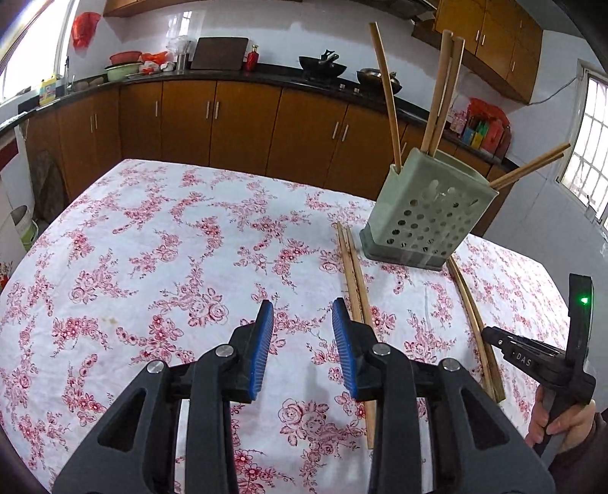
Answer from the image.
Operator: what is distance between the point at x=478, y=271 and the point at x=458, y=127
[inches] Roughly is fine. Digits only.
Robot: 75
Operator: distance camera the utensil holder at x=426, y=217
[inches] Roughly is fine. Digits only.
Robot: 9
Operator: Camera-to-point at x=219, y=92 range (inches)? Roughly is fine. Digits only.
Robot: 42
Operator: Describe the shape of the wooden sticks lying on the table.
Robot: Long, thin and straight.
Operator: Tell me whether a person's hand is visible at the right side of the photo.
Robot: Yes, a hand is visible.
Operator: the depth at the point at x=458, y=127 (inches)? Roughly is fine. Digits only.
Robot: 59
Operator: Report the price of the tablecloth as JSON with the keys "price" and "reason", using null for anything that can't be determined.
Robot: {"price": null, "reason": "The photo doesn't show what the tablecloth cost."}
